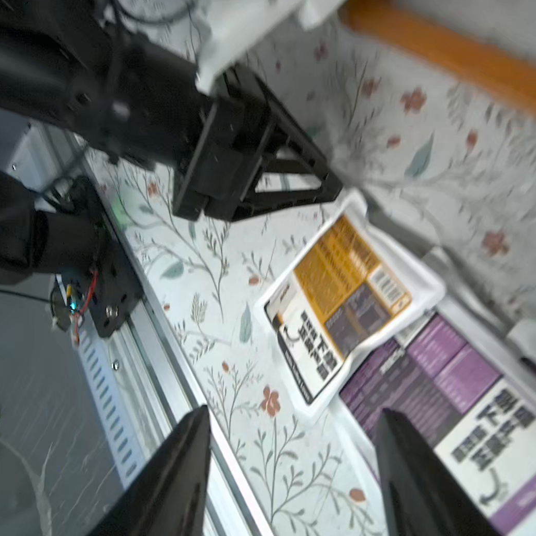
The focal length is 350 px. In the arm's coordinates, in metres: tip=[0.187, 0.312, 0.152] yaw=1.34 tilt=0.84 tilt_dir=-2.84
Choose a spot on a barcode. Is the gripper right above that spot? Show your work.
Barcode: pixel (383, 282)
Going straight down, the gripper lands at: (401, 377)
Gap right in the picture ≈ -0.007 m
Gap up in the picture ≈ 0.049 m
Picture right, in the arm's axes = (cos(yaw), sin(yaw)) = (cos(1.34), sin(1.34)) = (0.229, 0.973)
Picture up, in the arm's axes = (-sin(yaw), cos(yaw)) = (-0.973, 0.229)
Move = gap right * picture right + gap up * picture up = -0.007 * (0.229, 0.973) + 0.049 * (-0.973, 0.229) = (-0.049, 0.004) m
Goal = tip + move = (0.187, 0.312) + (-0.049, 0.004) = (0.138, 0.316) m
Length of the move = sqrt((-0.049)^2 + 0.004^2) = 0.049 m
Lined up (within 0.02 m)? 0.049 >= 0.02, so no
